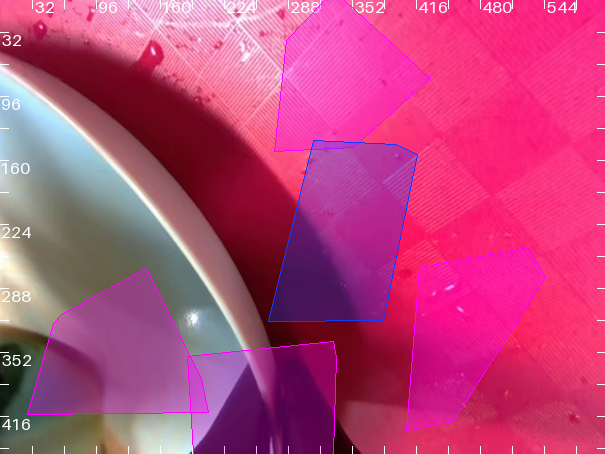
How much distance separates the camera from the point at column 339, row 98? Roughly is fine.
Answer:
69 mm
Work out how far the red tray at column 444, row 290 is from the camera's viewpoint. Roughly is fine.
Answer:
76 mm
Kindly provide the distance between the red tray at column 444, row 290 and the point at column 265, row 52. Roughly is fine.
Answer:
53 mm
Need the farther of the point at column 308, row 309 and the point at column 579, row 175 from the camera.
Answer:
the point at column 308, row 309
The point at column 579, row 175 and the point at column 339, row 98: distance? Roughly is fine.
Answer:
38 mm
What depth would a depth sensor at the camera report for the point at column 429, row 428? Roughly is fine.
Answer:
89 mm
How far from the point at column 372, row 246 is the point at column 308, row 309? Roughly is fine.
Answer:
21 mm
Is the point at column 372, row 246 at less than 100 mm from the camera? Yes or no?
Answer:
yes
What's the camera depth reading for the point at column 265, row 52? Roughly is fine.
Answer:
71 mm
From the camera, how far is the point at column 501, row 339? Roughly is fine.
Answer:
76 mm
